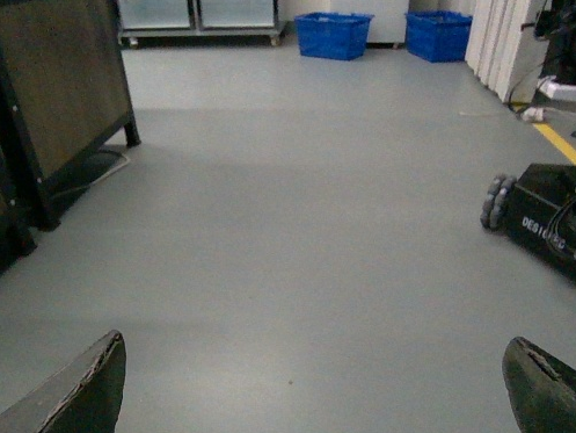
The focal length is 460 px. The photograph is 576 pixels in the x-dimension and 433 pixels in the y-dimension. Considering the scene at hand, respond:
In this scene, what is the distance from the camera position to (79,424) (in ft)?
0.246

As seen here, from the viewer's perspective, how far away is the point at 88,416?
7.8cm

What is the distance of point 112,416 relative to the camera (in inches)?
3.45

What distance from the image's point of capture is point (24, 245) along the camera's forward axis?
1197mm

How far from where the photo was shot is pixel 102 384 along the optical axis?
8.2 cm

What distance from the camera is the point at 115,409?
0.089 meters

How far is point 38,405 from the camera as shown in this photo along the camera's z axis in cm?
7.1
